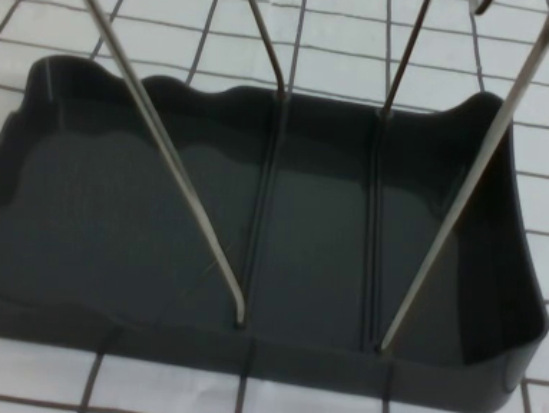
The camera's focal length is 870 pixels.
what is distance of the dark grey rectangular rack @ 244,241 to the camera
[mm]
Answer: 355 millimeters.
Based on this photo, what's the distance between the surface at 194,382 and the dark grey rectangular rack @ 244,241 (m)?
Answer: 0.07 meters.
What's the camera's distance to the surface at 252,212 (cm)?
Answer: 37 centimeters.
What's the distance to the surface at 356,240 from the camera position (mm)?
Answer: 364 millimeters.
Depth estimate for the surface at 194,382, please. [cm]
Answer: 30 centimeters.
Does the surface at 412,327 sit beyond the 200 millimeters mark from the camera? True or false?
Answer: True.
